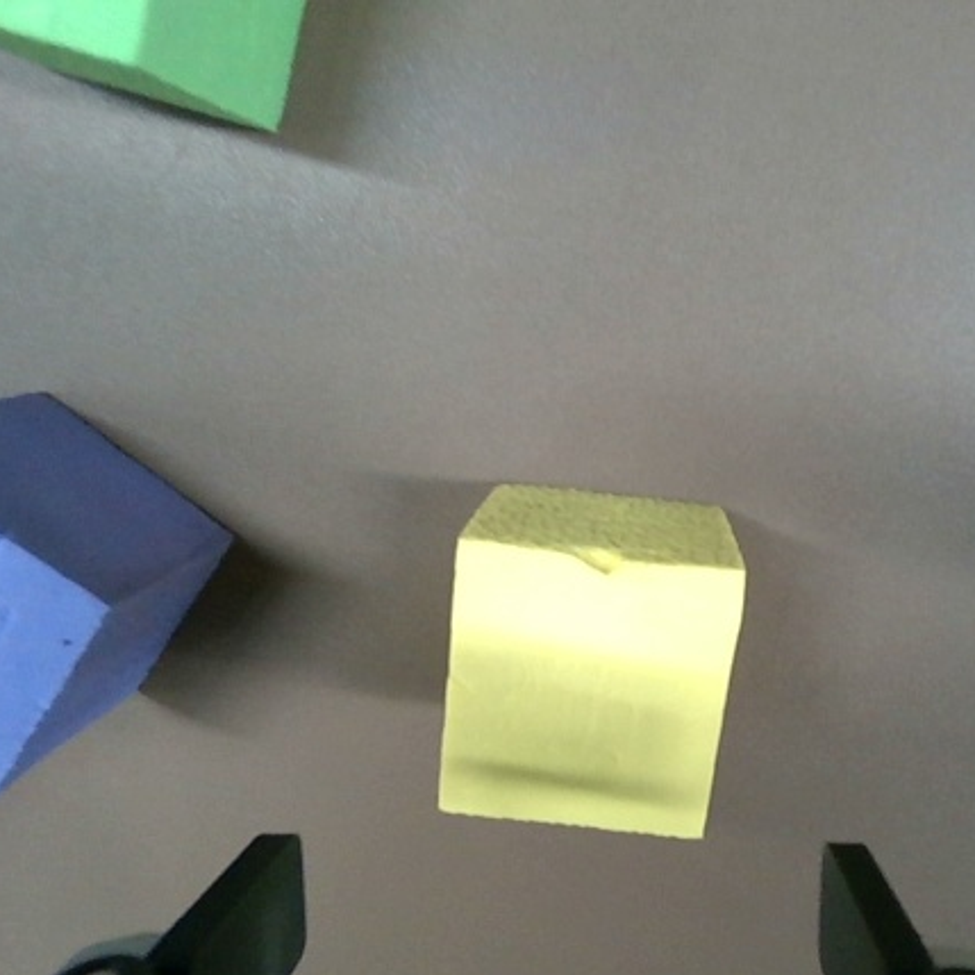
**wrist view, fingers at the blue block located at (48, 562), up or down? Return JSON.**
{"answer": "up"}

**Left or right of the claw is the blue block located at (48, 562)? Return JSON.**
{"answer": "left"}

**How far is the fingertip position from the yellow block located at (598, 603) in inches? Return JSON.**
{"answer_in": 2.2}

